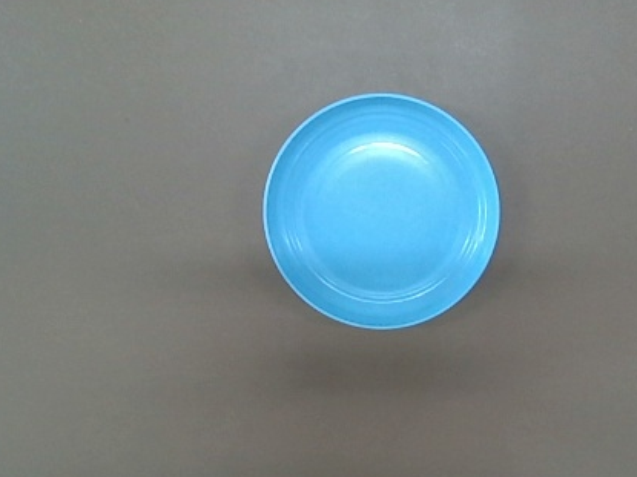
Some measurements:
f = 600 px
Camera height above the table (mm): 522
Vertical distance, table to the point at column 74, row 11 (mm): 0
